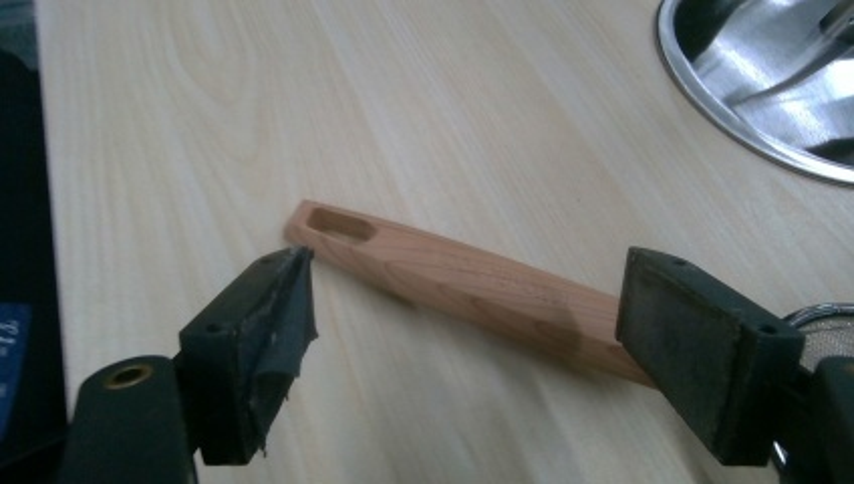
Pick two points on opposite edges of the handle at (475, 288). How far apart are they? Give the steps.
True span ~ 2.1 cm
Opposite edges: (464, 318), (489, 252)
Span in pixels = sqrt((489 - 464)**2 + (318 - 252)**2) = 71 px
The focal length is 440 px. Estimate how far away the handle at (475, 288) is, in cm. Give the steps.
Depth = focal length * true span / span in pixels = 440 * 2.1 / 71 = 13.0 cm
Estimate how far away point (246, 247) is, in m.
0.14
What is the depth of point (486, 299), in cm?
12.8
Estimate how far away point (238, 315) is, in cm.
6.7
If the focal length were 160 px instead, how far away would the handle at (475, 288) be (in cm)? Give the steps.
Depth = focal length * true span / span in pixels = 160 * 2.1 / 71 = 4.7 cm
